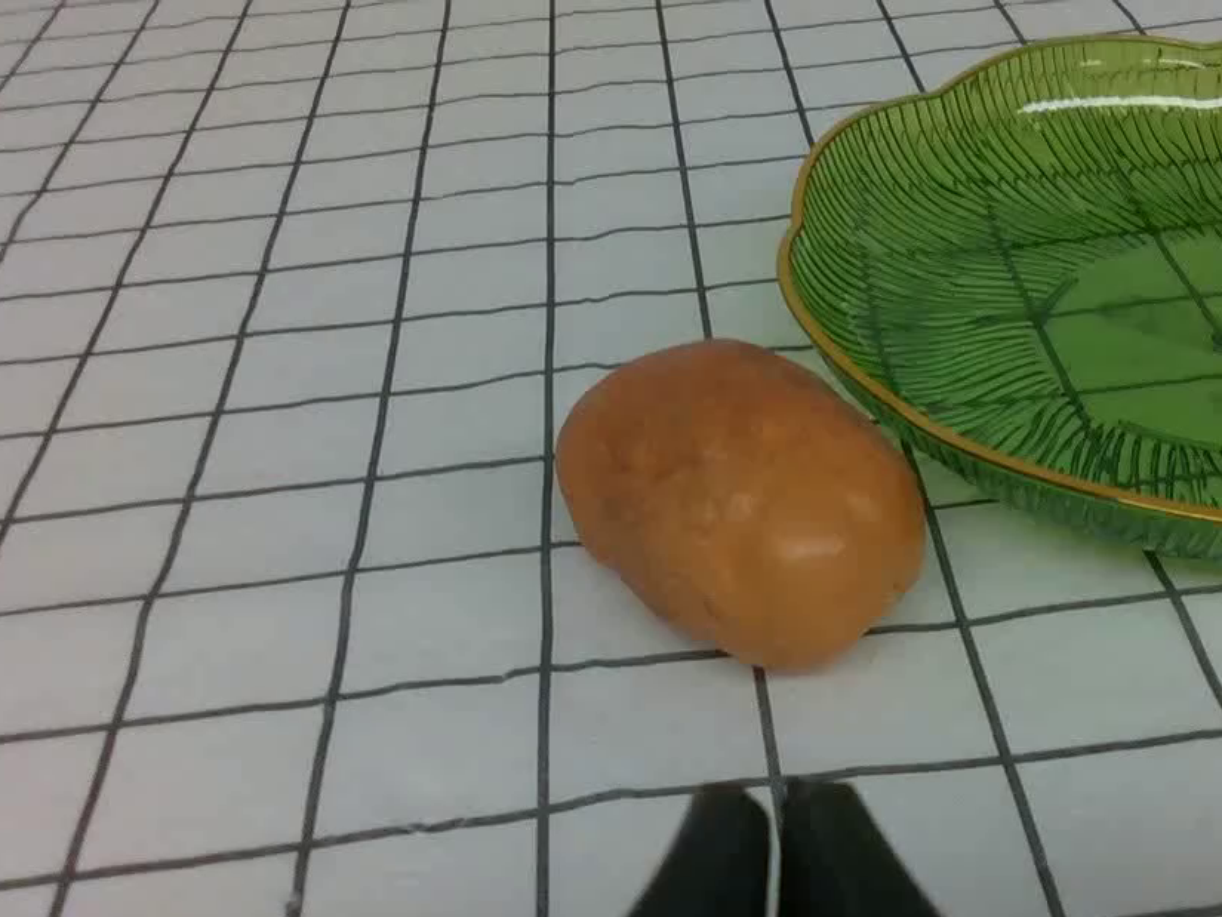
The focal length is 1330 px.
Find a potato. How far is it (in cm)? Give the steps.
Location: (742, 498)
Edge pixels: (644, 601), (835, 394)
Size in the image = √((835 − 644)² + (601 − 394)²) = 282 px
Physical size ≈ 6.1 cm
Depth = focal length × physical size / size in the image = 1330 × 6.1 / 282 = 28.8 cm
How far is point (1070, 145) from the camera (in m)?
0.43
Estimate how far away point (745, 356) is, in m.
0.30
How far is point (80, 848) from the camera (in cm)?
27.4
